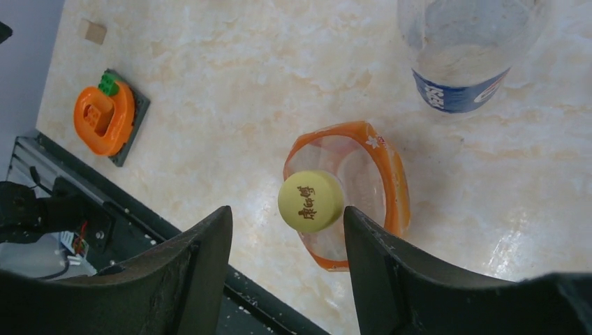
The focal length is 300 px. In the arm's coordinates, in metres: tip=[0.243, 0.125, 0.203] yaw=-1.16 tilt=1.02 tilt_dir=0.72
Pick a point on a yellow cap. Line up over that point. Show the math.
Yellow cap: at (311, 195)
Spot straight below the gripper: (288, 211)
Error right in the picture ≈ 0.012 m
Error up in the picture ≈ 0.008 m
Picture right, in the arm's axes = (cos(yaw), sin(yaw)) = (cos(-1.16), sin(-1.16)) = (0.399, -0.917)
Picture up, in the arm's axes = (-sin(yaw), cos(yaw)) = (0.917, 0.399)
Move = error right * picture right + error up * picture up = 0.012 * (0.399, -0.917) + 0.008 * (0.917, 0.399) = (0.012, -0.008) m
New position = tip + move = (0.243, 0.125) + (0.012, -0.008) = (0.255, 0.117) m
Distance to move = sqrt(0.012^2 + (-0.008)^2) = 0.014 m
Already lined up (within 0.02 m)? 0.014 < 0.02, so yes
